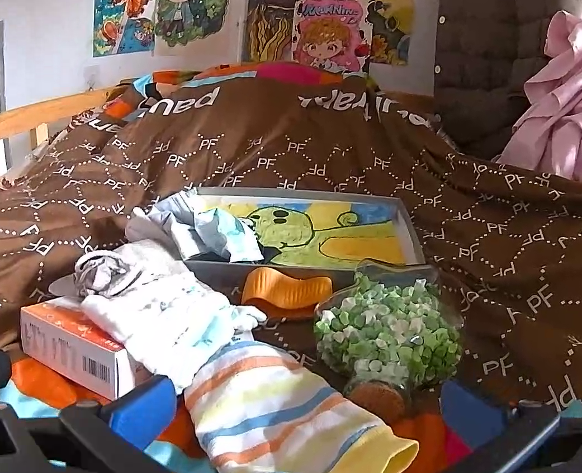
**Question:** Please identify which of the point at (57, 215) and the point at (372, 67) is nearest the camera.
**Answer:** point at (57, 215)

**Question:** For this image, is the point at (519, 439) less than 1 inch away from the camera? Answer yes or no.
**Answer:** No.

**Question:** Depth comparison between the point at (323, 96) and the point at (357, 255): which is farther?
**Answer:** point at (323, 96)

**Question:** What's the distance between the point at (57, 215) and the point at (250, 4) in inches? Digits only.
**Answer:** 39.4

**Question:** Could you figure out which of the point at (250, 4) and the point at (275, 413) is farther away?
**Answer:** point at (250, 4)

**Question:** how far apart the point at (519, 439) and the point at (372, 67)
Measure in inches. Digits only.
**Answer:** 51.8

